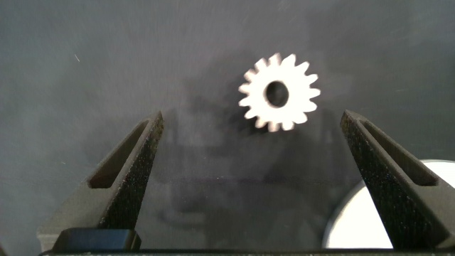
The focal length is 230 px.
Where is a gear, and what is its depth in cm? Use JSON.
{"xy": [279, 71], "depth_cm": 12.9}
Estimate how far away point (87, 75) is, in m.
0.160
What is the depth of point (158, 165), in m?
0.165
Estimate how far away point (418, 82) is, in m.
0.144
